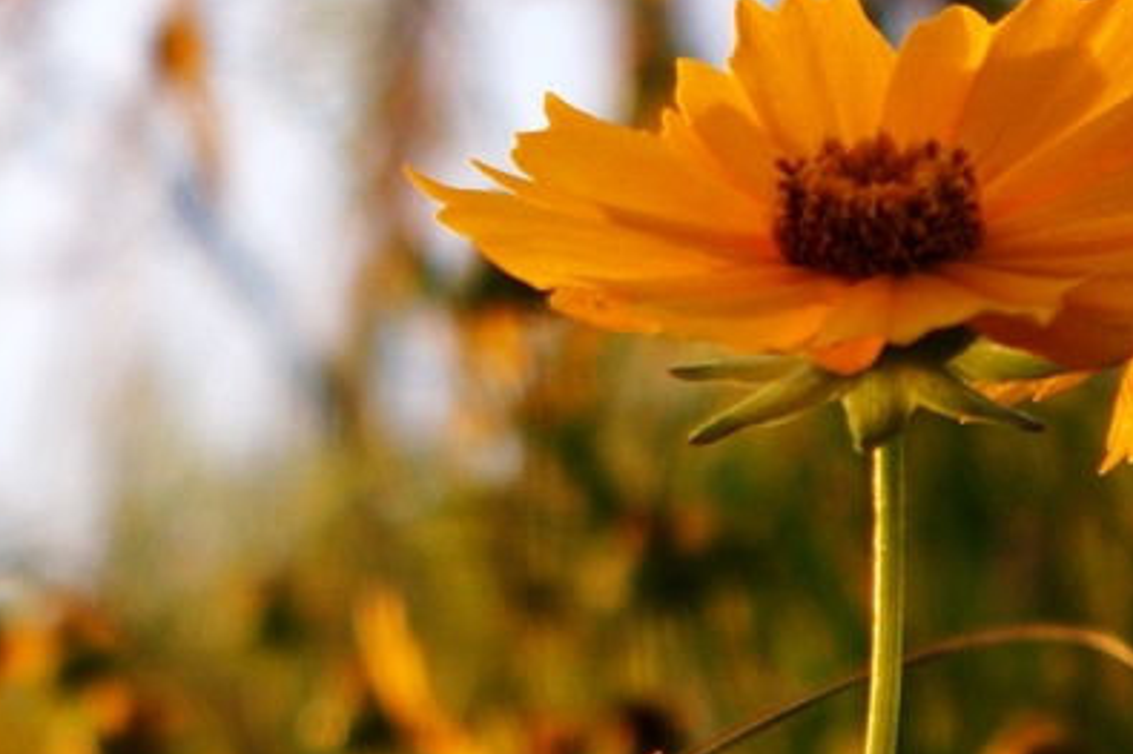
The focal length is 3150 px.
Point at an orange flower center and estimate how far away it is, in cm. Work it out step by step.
Position in the image: (876, 207)
Edges: (773, 216), (976, 202)
Apparent size = sqrt((976 - 773)^2 + (216 - 202)^2) = 203 px
Real size ≈ 1.1 cm
Depth = focal length * real size / apparent size = 3150 * 1.1 / 203 = 17.1 cm
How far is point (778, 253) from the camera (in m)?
0.180
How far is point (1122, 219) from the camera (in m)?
0.164
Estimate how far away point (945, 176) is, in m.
0.177
